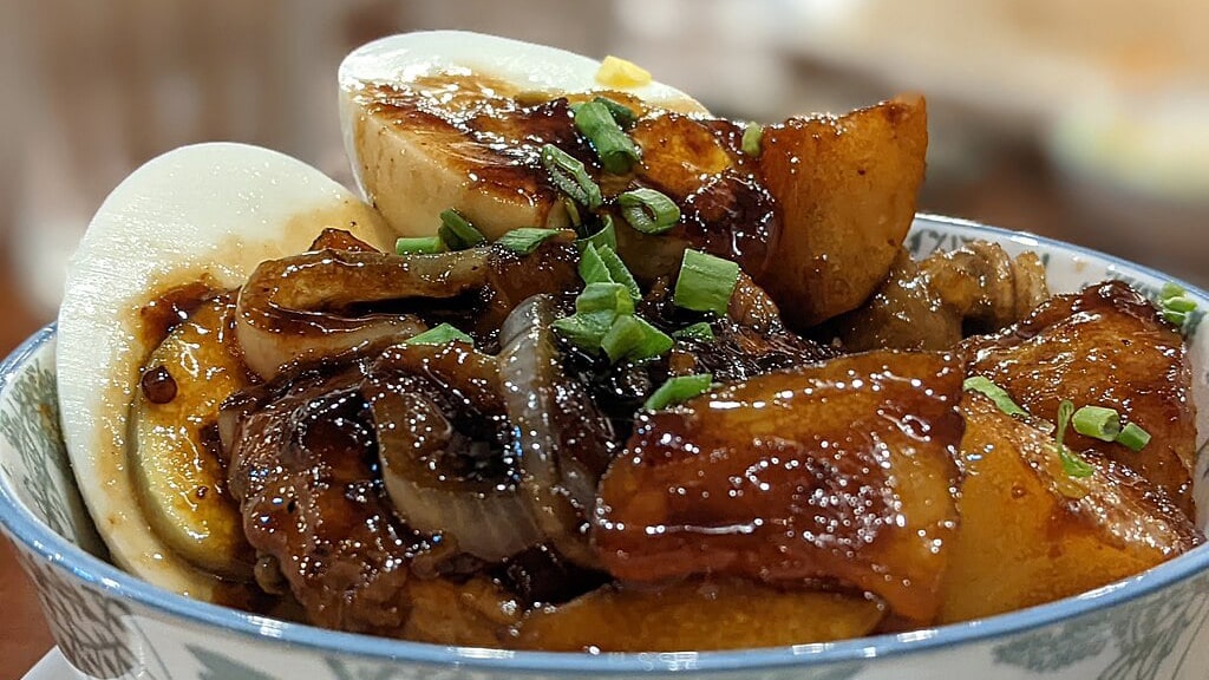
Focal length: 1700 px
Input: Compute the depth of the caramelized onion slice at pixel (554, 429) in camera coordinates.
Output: 20.5 cm
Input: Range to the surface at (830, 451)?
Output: 20.3 cm
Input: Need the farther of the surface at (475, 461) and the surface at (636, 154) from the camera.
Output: the surface at (636, 154)
